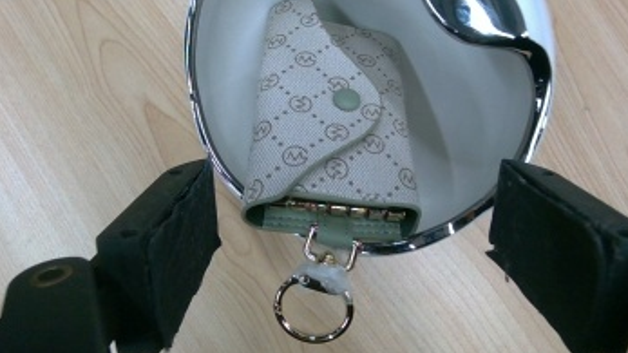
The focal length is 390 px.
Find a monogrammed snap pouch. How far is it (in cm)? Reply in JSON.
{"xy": [332, 174], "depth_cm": 13.7}
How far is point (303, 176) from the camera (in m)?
0.13
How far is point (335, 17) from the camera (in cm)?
19.6
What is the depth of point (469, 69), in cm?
15.4
